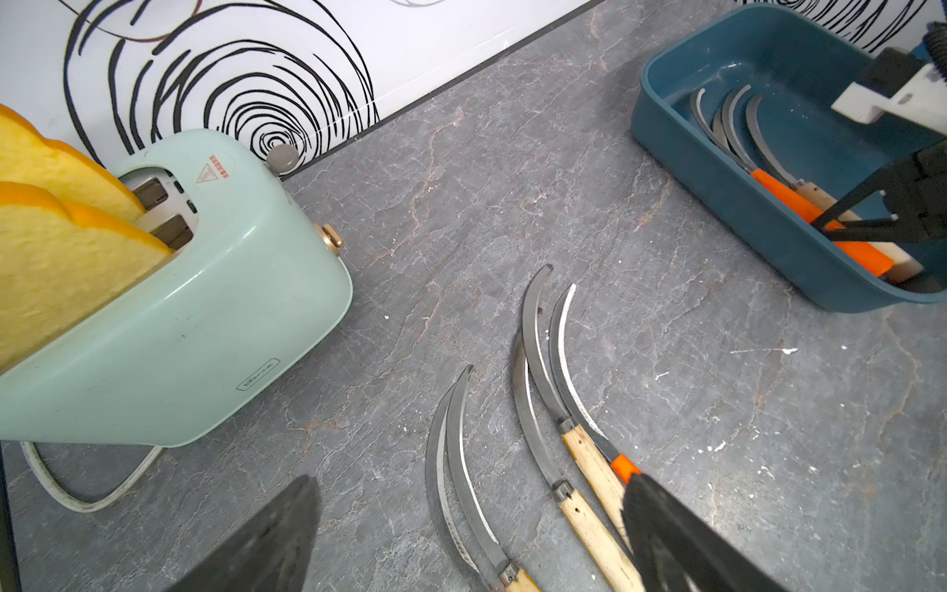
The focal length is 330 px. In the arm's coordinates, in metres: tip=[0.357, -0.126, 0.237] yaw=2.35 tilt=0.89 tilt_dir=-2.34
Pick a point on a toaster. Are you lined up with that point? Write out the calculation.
Toaster: pixel (169, 358)
Where the gripper would land if it went straight down: (477, 464)
Error right in the picture ≈ -0.208 m
Error up in the picture ≈ 0.064 m
Picture right, in the arm's axes = (cos(yaw), sin(yaw)) = (cos(2.35), sin(2.35)) = (-0.703, 0.711)
Picture up, in the arm's axes = (-sin(yaw), cos(yaw)) = (-0.711, -0.703)
Move = error right * picture right + error up * picture up = -0.208 * (-0.703, 0.711) + 0.064 * (-0.711, -0.703) = (0.101, -0.193) m
Goal = tip + move = (0.357, -0.126) + (0.101, -0.193) = (0.458, -0.319) m
Distance to move = sqrt(0.101^2 + (-0.193)^2) = 0.218 m
Lined up (within 0.02 m)? 0.218 >= 0.02, so no
